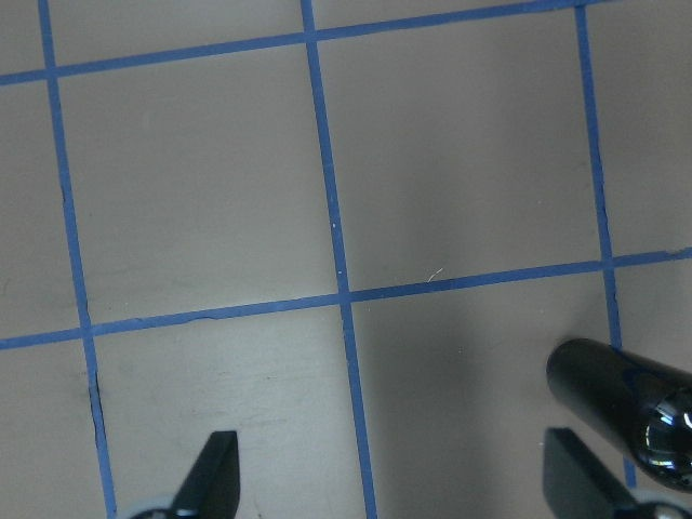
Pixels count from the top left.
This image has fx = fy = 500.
the camera and the point at (34, 127) more than 1 m apart? -> no
I want to know how far the point at (287, 124) is from the camera. -> approximately 0.457 m
what is distance of the point at (636, 291) to the camera -> approximately 0.456 m
Calculate the distance from the point at (617, 239) to the point at (34, 127). -> approximately 0.546 m
In the actual world, the point at (175, 347) is how far from the point at (636, 291)? -> approximately 0.426 m
What's the camera depth reading for the point at (617, 239)? -> approximately 0.455 m
Does the gap between the lens and the point at (175, 347) exceed 1 m? -> no
distance from camera to the point at (602, 102)? -> approximately 0.452 m
